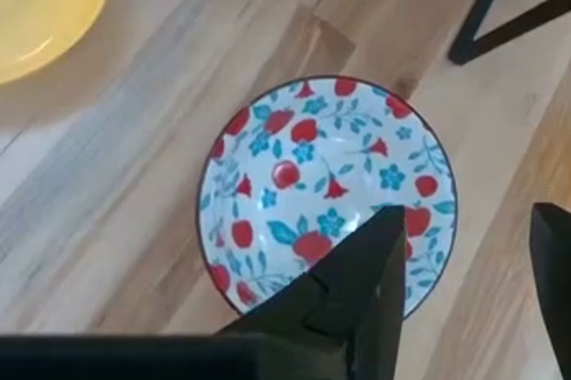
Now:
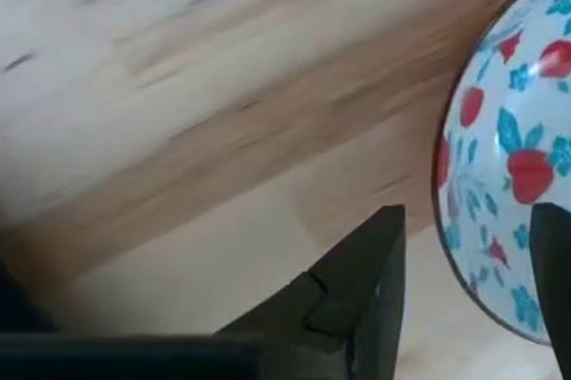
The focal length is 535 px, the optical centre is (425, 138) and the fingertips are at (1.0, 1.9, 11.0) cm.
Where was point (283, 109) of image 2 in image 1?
[127, 309]
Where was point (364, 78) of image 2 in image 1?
[171, 259]
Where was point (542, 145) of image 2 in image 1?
[311, 227]
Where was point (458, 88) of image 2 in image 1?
[202, 236]
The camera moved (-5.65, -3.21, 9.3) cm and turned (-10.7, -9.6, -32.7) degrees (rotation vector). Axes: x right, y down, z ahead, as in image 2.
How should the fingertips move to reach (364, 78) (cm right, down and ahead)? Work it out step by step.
Same point in image 1: (171, 259)
Lens distortion: small
With the camera's turn undone = (171, 259) rotated by (10.7, 9.6, 32.7) degrees = (274, 37)
Disparity in x = 274 - 364 = -90 px
Pixels from centre = 274 - 425 = -151 px
Depth = (focal length × move right - pixels from centre × move ahead) / disparity = (535 × (-5.65) - (-151) × 9.3) / (-90) = (-3022.75 - (-1404.3)) / (-90) = -1618.45 / (-90) = 18.0 cm
Right of the camera = (x - centre x) × depth / focal length = (364 - 425) × 18.0 / 535 = -2.1 cm
Down from the camera = (y - centre y) × depth / focal length = (78 - 138) × 18.0 / 535 = -2.0 cm
Offset = (right, down, depth) - fingertips = (-2.1, -2.0, 18.0) - (1.0, 1.9, 11.0) = (-3.1, -3.9, 7.0) cm
Between the fingers? no
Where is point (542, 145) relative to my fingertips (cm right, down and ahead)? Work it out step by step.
Same point in image 1: (311, 227)
Lens distortion: small
With the camera's turn undone = (311, 227) rotated by (10.7, 9.6, 32.7) degrees = (397, 82)
Disparity in x = 397 - 542 = -145 px
Pixels from centre = 397 - 425 = -28 px
Depth = (focal length × move right - pixels from centre × move ahead) / disparity = (535 × (-5.65) - (-28) × 9.3) / (-145) = (-3022.75 - (-260.4)) / (-145) = -2762.35 / (-145) = 19.1 cm
Right of the camera = (x - centre x) × depth / focal length = (542 - 425) × 19.1 / 535 = 4.2 cm
Down from the camera = (y - centre y) × depth / focal length = (145 - 138) × 19.1 / 535 = 0.2 cm
Offset = (right, down, depth) - fingertips = (4.2, 0.2, 19.1) - (1.0, 1.9, 11.0) = (3.2, -1.7, 8.1) cm
Between the fingers? no
